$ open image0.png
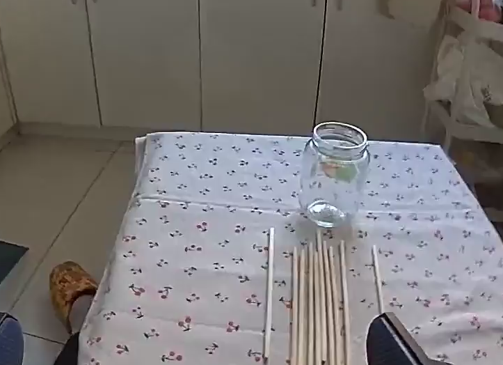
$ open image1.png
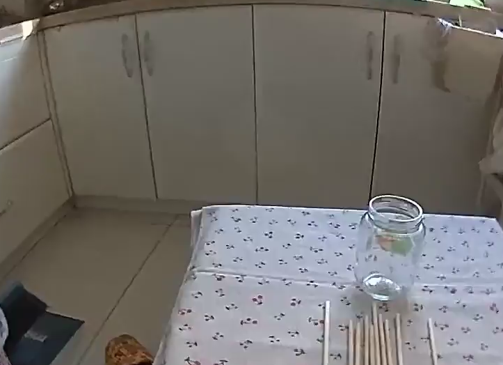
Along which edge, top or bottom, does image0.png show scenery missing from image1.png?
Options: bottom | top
bottom
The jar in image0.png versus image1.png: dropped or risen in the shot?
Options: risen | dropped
risen
